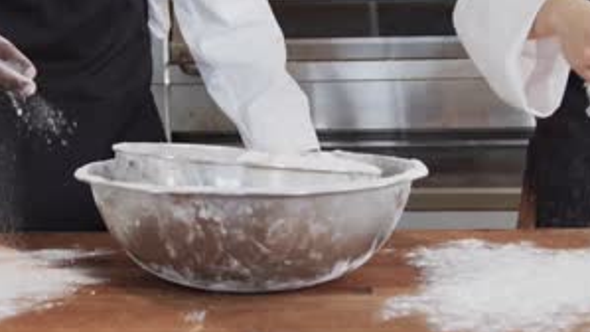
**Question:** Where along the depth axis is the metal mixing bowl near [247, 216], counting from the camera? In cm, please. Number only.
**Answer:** 156.0

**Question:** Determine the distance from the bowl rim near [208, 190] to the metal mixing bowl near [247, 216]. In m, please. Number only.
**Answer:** 0.049

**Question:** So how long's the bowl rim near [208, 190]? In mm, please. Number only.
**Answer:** 386

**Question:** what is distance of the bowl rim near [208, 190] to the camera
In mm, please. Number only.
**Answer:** 1554

